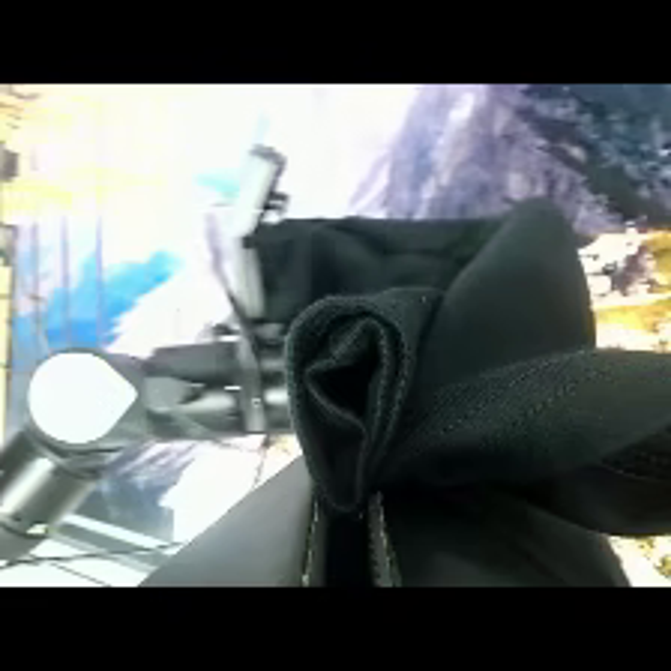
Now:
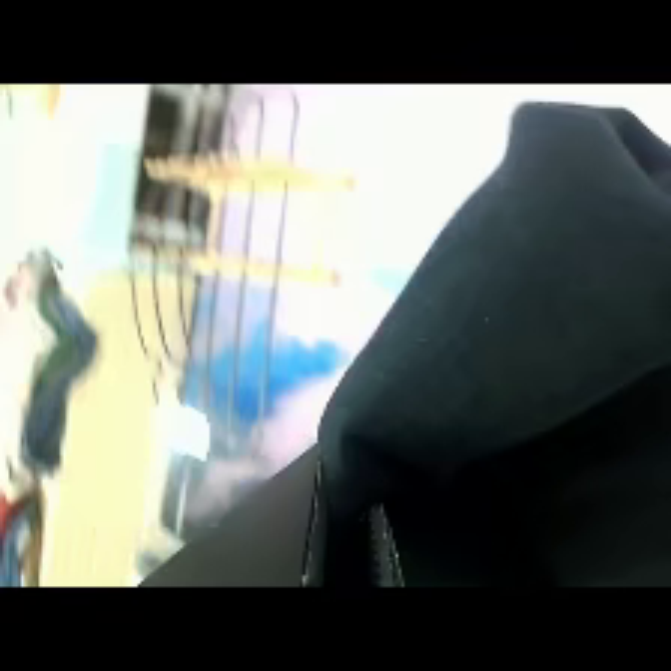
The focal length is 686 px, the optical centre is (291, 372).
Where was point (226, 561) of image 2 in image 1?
on the gripper
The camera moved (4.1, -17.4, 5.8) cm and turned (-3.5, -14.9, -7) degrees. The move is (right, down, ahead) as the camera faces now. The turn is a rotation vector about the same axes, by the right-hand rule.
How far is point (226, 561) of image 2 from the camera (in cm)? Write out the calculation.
In image 1: it moves with the camera, so can't triangulate
Estimated depth: about 10.9 cm
